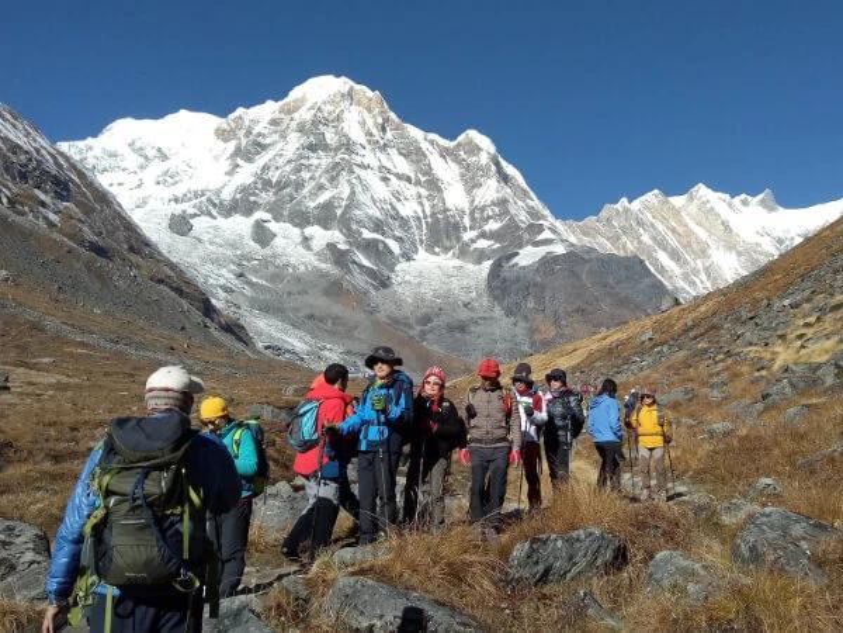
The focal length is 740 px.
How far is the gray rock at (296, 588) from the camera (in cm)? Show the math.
Opposite edges: (280, 586), (307, 586)
Actual span ≈ 23.0 cm
Apparent span = 307 - 280 = 27 px
Depth = focal length * actual span / apparent span = 740 * 23.0 / 27 = 630.4 cm
